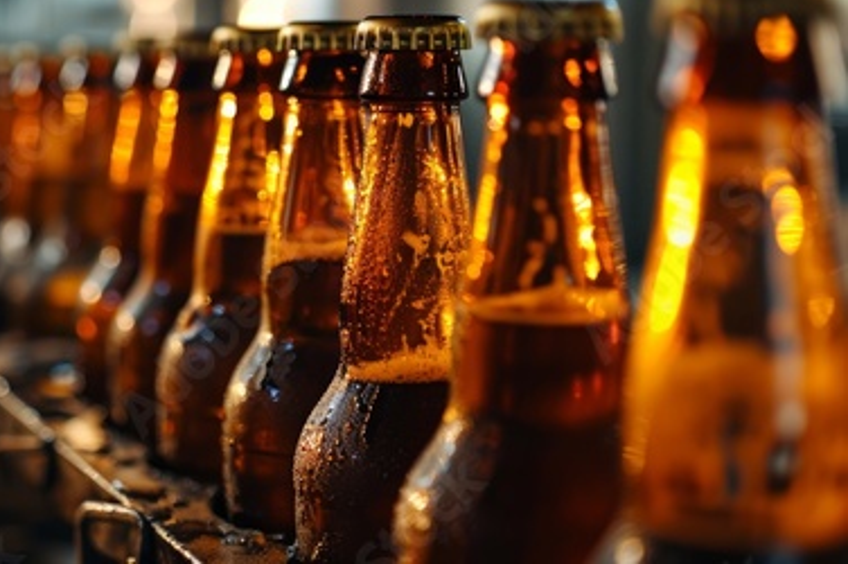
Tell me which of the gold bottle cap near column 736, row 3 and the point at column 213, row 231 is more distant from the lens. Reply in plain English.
As for the gold bottle cap near column 736, row 3 and the point at column 213, row 231, the farther away is the point at column 213, row 231.
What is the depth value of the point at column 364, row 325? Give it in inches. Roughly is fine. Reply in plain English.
The point at column 364, row 325 appears at a camera distance of 23 in.
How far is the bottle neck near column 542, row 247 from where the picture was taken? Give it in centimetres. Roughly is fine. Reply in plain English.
In camera coordinates, the bottle neck near column 542, row 247 has a depth of 51 cm.
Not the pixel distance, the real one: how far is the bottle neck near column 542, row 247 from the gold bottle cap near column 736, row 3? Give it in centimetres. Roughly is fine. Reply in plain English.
The segment joining the bottle neck near column 542, row 247 and the gold bottle cap near column 736, row 3 has a length of 8 cm.
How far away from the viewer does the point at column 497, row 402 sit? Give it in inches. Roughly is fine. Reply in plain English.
In camera coordinates, the point at column 497, row 402 has a depth of 20 in.
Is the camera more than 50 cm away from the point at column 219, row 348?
yes
